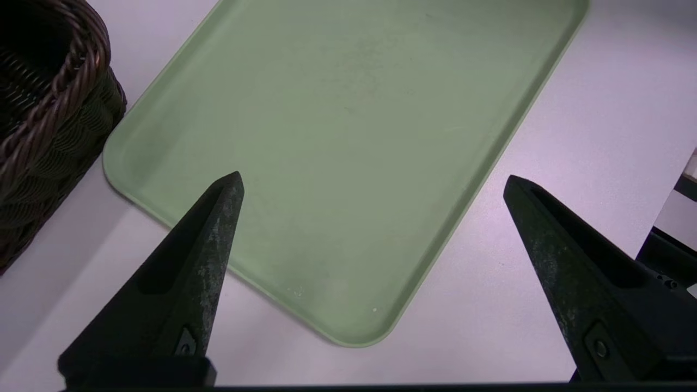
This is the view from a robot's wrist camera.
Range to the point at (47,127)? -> It's about 0.191 m away.
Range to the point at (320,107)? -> It's about 0.297 m away.
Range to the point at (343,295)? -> It's about 0.275 m away.
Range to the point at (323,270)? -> It's about 0.277 m away.
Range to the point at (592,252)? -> It's about 0.087 m away.
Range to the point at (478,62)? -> It's about 0.305 m away.
